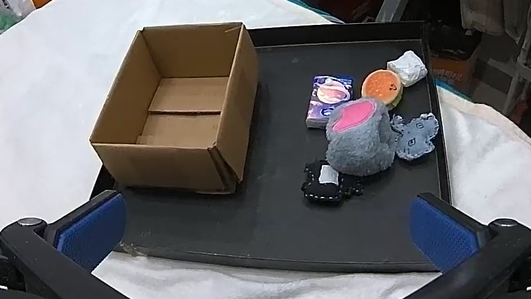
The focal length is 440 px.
Of the cardboard box near column 173, row 123 and the grey plush toy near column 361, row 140, the smaller one in real life is the grey plush toy.
The photo shows the cardboard box near column 173, row 123, relative to the grey plush toy, on the left.
Sliding the grey plush toy over to the black tray near column 266, row 225 would move it in the image in this vertical direction: down.
Along the image's vertical axis, the cardboard box near column 173, row 123 is displaced from the black tray near column 266, row 225 in this direction: up.
If the robot picked up the grey plush toy, it would carry it to the black tray near column 266, row 225 by moving it to the left in the frame.
